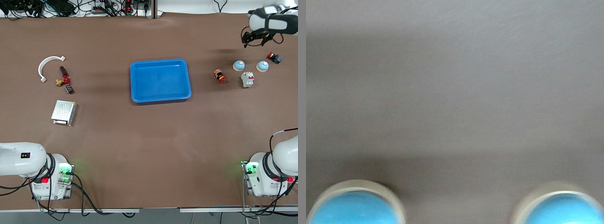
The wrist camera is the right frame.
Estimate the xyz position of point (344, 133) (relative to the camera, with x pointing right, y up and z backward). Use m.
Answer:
(-0.072, -0.014, -0.261)

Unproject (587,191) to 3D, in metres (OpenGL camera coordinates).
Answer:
(0.095, -0.057, -0.288)

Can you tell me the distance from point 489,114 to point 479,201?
0.06 meters

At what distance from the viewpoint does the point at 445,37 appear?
0.25m

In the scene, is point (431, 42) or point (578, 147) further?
point (578, 147)

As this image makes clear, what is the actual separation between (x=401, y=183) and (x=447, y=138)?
0.04 metres

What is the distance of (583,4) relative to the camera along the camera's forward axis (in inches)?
10.18

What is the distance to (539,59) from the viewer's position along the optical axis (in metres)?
0.26

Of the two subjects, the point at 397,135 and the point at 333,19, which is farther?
the point at 397,135

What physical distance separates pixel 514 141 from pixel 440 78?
2.62 inches

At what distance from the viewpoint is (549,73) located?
10.48 inches

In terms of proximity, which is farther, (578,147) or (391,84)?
(578,147)

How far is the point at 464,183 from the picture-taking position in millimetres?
277

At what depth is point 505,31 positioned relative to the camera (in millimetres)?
257

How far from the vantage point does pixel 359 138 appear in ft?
0.86

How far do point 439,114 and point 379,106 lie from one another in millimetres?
39

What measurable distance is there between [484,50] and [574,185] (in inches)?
4.55

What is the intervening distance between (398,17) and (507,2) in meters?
0.07

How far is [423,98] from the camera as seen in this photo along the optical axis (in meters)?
0.26

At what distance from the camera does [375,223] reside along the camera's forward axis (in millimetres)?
240

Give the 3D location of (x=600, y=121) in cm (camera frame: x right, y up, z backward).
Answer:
(10.1, -0.6, -27.7)
